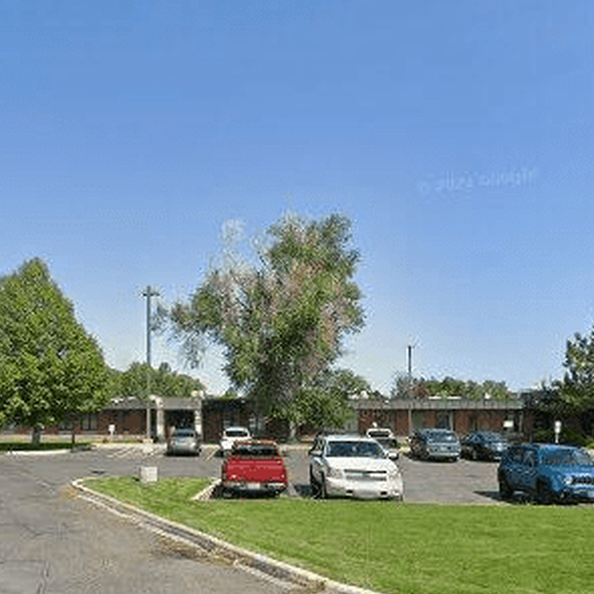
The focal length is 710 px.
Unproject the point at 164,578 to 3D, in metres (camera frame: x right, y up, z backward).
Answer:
(-1.96, -4.22, -9.90)

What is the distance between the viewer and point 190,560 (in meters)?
11.2

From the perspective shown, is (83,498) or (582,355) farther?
(582,355)

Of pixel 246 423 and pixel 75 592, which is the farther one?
pixel 246 423

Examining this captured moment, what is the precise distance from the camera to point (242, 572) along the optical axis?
10.5 m

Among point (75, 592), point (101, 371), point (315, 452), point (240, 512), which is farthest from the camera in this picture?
point (101, 371)

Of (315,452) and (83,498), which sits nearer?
(83,498)

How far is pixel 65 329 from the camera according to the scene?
149ft

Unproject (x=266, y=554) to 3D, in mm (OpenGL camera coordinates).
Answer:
(-487, -4248, -11183)

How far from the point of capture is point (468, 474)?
106 feet

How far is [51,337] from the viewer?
44705mm

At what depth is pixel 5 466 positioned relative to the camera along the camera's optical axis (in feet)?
98.5

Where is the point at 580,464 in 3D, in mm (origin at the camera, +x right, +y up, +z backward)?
(8162, -5045, -21775)

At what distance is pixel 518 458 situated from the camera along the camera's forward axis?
23.2 meters

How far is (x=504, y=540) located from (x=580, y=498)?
838cm

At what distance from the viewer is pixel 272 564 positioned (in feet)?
34.9

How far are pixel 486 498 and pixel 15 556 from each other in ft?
53.5

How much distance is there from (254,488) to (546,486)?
8381 millimetres

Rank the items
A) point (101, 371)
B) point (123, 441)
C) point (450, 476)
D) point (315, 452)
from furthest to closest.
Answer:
1. point (123, 441)
2. point (101, 371)
3. point (450, 476)
4. point (315, 452)

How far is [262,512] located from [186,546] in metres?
4.06

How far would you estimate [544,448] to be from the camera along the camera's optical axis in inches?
900

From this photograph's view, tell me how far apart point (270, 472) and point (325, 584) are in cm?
1105

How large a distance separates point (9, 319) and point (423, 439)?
90.1 feet
